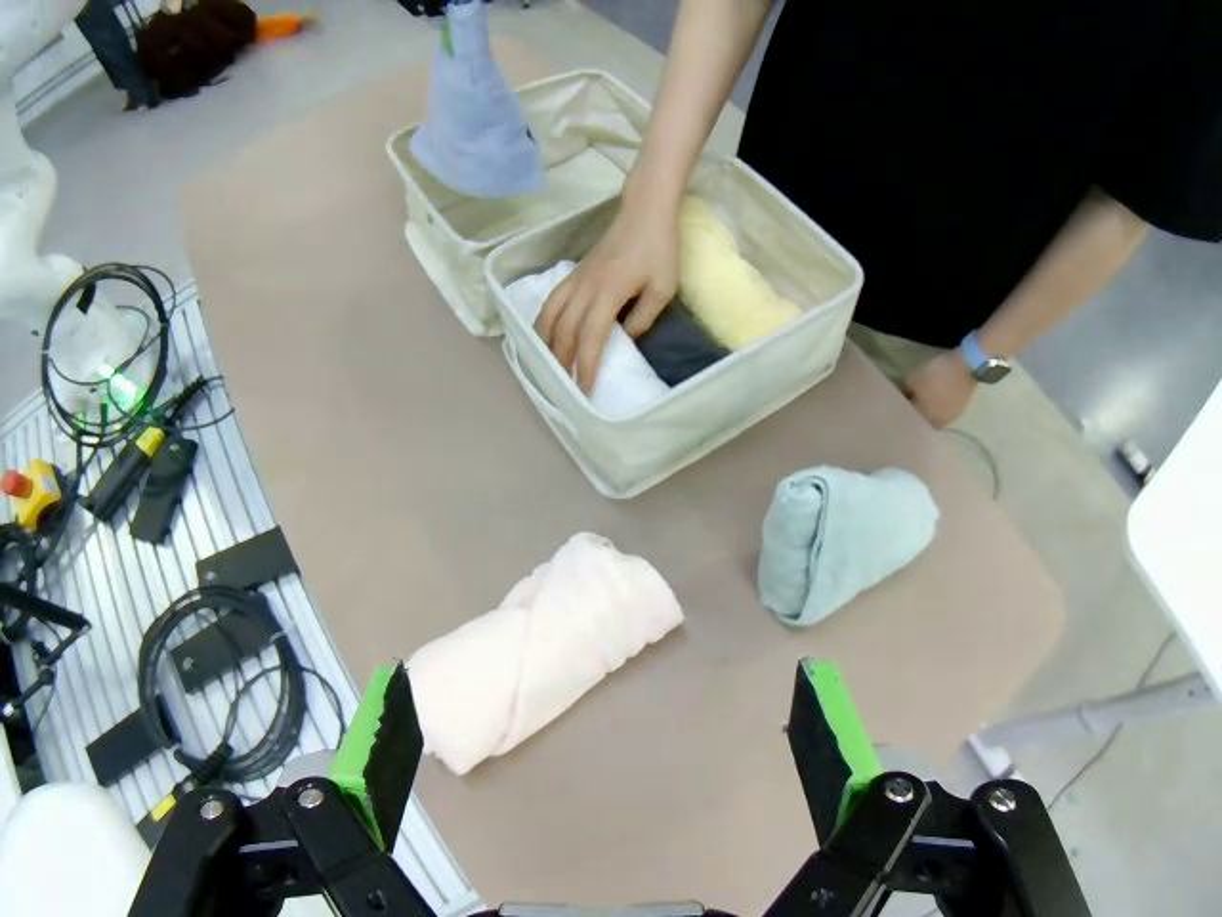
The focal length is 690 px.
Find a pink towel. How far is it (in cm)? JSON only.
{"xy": [489, 682], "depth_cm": 49.1}
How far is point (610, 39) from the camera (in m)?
2.408
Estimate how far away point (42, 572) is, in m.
0.743
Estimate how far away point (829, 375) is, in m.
0.682
